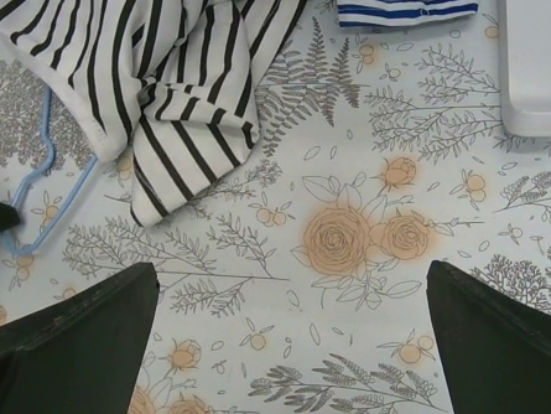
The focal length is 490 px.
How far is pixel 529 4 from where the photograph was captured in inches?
10.86

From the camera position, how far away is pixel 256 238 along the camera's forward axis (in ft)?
0.999

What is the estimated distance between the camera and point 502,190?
0.278m

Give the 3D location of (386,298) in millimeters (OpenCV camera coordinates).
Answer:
(65, 53, 281)

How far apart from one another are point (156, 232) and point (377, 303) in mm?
147

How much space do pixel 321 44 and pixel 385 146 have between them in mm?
83

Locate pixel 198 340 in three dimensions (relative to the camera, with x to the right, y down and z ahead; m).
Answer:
(-0.047, 0.082, 0.300)

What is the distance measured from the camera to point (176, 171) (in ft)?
1.023

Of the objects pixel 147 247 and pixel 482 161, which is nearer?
pixel 482 161

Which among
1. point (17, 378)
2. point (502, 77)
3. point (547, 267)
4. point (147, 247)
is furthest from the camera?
point (147, 247)

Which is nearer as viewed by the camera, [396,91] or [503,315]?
[503,315]

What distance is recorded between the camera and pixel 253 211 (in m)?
0.308

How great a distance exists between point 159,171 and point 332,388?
169mm

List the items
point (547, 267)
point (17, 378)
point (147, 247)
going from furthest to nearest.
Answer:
1. point (147, 247)
2. point (547, 267)
3. point (17, 378)

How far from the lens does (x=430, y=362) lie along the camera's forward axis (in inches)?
10.60

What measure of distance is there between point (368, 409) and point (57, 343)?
0.733ft

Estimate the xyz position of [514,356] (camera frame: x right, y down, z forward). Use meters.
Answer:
(0.044, 0.028, 0.088)

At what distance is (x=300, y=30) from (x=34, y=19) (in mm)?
189

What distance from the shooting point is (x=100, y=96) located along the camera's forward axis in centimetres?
30.7

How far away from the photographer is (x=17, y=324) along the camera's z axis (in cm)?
9.7

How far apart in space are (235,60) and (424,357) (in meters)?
0.216

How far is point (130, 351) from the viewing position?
12.7cm

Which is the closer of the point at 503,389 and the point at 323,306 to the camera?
the point at 503,389
